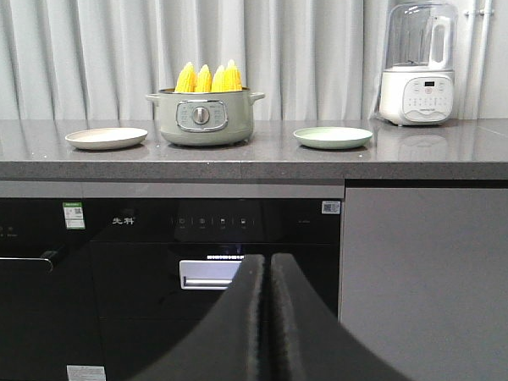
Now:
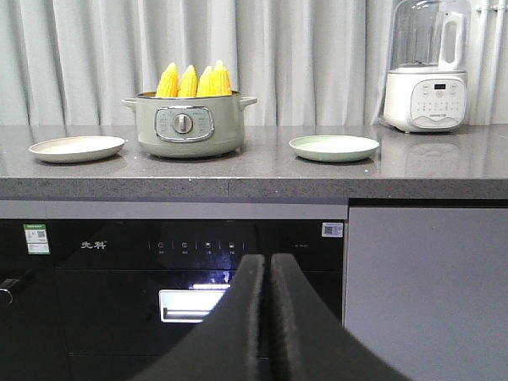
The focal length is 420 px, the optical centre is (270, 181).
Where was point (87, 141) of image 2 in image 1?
[113, 132]
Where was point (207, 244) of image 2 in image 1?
[222, 220]
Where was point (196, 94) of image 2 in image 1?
[211, 90]
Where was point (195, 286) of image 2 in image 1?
[211, 257]
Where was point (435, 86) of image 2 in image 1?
[425, 84]
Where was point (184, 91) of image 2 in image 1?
[200, 87]
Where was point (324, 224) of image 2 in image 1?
[324, 203]
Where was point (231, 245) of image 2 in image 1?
[243, 221]
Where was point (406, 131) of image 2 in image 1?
[399, 124]
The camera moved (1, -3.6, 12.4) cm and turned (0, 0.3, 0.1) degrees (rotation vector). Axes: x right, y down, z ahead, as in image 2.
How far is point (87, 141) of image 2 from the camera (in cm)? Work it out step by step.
Match in image 1: (113, 132)
Lens distortion: small
Corrected for the turn = (113, 132) rotated by (0, -0.3, -0.1) degrees = (110, 132)
Parallax in x = 110 − 87 = 23 px
Pixels from centre = 110 − 270 = -160 px
Depth = (focal length × move right − pixels from centre × move ahead) / parallax = (420 × 1 − (-160) × 12.4) / 23 = (420 − (-1984)) / 23 = 2404 / 23 = 104.5 cm
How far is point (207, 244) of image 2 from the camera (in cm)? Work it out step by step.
Match in image 1: (222, 220)
Lens distortion: small
Corrected for the turn = (222, 220) rotated by (0, -0.3, -0.1) degrees = (220, 220)
Parallax in y = 220 − 244 = -24 px
Pixels from centre = 220 − 181 = 39 px
Depth = (focal length × move down − pixels from centre × move ahead) / parallax = (420 × (-3.6) − 39 × 12.4) / (-24) = (-1512 − 483.6) / (-24) = -1995.6 / (-24) = 83.1 cm
